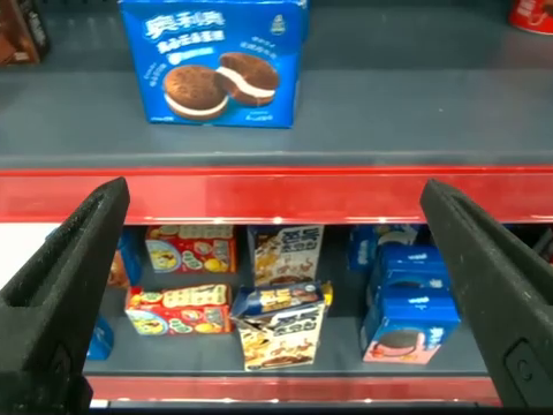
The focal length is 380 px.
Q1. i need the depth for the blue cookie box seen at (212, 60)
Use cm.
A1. 24.4 cm

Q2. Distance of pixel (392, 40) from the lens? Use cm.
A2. 38.6 cm

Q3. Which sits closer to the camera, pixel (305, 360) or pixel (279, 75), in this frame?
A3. Pixel (279, 75)

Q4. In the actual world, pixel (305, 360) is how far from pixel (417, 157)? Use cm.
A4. 38.6 cm

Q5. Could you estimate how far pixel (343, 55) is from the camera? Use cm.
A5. 36.1 cm

